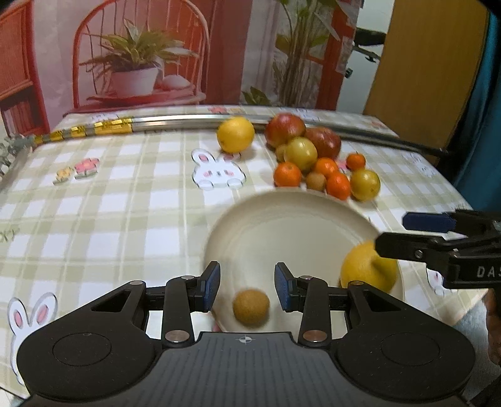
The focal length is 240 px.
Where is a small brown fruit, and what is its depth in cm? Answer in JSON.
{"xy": [251, 308], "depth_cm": 16.2}
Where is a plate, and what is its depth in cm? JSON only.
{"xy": [291, 225], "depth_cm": 25.3}
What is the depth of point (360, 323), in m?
0.062
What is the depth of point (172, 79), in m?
0.590
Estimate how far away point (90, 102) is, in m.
0.541
